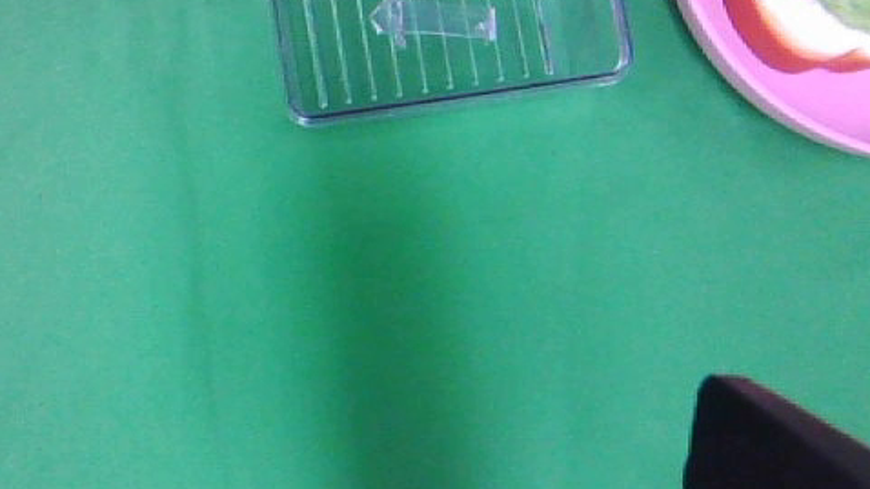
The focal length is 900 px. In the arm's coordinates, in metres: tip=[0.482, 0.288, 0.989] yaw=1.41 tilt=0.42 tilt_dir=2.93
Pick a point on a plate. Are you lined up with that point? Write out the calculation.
Plate: at (861, 113)
Going straight down, the gripper lands at: (301, 316)
Gap right in the picture ≈ 0.236 m
Gap up in the picture ≈ 0.090 m
Picture right, in the arm's axes = (cos(yaw), sin(yaw)) = (cos(1.41), sin(1.41)) = (0.160, 0.987)
Picture up, in the arm's axes = (-sin(yaw), cos(yaw)) = (-0.987, 0.160)
Move = gap right × picture right + gap up × picture up = 0.236 × (0.160, 0.987) + 0.090 × (-0.987, 0.160) = (-0.051, 0.247) m
New position = tip + move = (0.482, 0.288) + (-0.051, 0.247) = (0.431, 0.535) m
Length of the move = √((-0.051)² + 0.247²) = 0.252 m
Lined up (within 0.02 m)? 0.252 ≥ 0.02, so no
